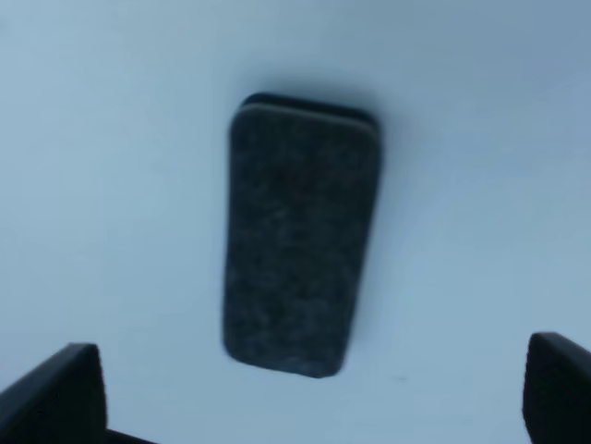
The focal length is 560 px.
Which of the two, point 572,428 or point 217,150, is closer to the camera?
point 572,428

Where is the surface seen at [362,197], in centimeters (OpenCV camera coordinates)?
(2.4, -0.9, 20.5)

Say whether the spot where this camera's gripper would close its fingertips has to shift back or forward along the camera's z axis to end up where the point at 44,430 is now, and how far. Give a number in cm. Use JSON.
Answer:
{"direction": "back", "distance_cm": 2.5}

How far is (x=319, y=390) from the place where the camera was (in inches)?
10.62

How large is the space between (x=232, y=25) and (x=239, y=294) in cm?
10.4

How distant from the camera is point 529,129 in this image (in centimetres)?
19.9

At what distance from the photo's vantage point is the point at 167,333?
0.257 meters

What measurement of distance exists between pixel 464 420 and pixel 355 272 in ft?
0.354

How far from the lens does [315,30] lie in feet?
0.613

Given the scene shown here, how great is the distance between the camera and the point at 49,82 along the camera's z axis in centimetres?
20.2

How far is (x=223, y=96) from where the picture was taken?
0.655 ft

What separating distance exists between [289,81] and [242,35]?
0.86 inches

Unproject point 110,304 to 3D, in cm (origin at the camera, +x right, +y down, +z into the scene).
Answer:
(-8.3, 3.6, 25.1)

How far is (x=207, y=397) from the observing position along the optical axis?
27.7 centimetres

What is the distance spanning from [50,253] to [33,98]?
6.8 cm

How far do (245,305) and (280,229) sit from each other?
0.040 m

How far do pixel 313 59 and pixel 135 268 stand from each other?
11.6 centimetres

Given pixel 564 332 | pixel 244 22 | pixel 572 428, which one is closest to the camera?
pixel 572 428

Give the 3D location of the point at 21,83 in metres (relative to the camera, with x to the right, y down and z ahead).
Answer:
(-0.098, -0.049, 0.202)

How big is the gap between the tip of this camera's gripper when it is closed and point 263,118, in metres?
0.099

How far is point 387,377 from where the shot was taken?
0.261m

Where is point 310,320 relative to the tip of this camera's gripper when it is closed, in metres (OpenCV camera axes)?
(0.003, 0.011, 0.113)

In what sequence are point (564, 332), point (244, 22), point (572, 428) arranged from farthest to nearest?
point (564, 332) > point (244, 22) > point (572, 428)

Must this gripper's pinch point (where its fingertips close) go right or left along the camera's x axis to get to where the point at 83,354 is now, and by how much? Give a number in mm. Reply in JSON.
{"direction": "left", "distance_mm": 44}

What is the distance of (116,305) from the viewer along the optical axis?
0.251 meters

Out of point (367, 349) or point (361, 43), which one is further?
point (367, 349)

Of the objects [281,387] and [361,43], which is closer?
[361,43]
